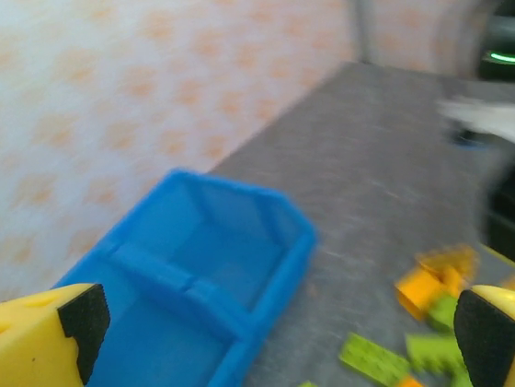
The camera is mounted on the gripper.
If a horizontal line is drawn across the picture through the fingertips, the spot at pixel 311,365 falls below it.
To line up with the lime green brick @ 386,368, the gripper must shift right.
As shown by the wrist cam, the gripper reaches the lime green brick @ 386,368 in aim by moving down.
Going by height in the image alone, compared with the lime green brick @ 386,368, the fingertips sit higher.
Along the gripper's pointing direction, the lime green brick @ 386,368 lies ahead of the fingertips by 0.167 meters.
